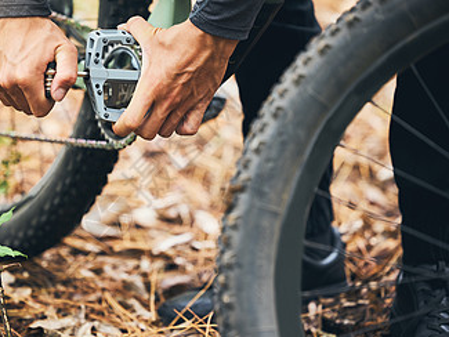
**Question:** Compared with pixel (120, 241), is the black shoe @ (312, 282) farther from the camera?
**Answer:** no

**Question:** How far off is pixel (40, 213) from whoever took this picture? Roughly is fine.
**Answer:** ~1.5 meters

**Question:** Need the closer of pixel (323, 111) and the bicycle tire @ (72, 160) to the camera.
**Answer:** pixel (323, 111)

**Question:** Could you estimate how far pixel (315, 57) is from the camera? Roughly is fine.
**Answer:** ~0.9 meters

